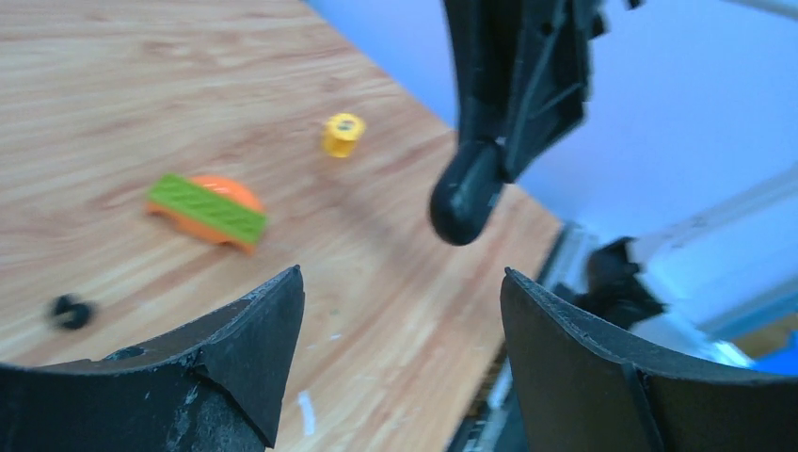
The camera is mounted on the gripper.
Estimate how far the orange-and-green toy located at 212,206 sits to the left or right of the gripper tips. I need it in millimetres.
Left 173 millimetres
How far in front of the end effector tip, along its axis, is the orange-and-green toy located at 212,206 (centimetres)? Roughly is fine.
Approximately 16 centimetres
